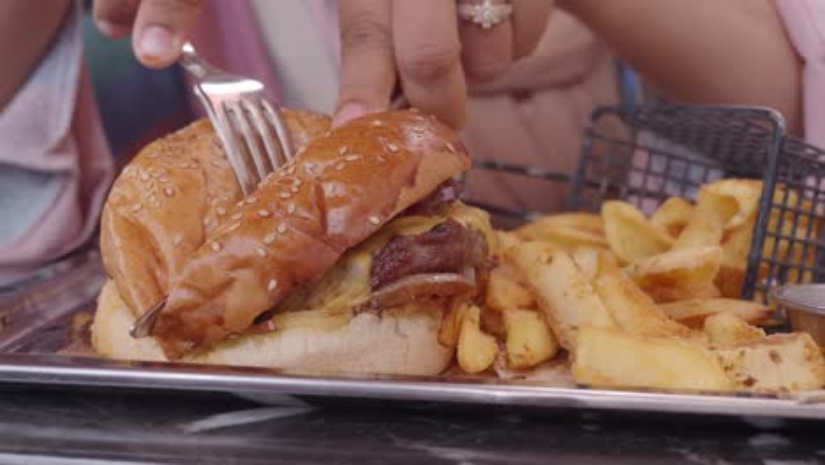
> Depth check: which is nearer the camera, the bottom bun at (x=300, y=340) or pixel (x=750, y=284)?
the bottom bun at (x=300, y=340)
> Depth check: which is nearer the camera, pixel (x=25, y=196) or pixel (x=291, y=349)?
pixel (x=291, y=349)
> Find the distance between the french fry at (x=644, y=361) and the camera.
377 millimeters
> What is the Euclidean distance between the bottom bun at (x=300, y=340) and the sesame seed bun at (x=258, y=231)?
32 millimeters
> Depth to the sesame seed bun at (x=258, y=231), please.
399 millimeters
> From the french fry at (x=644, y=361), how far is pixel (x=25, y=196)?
292 millimeters
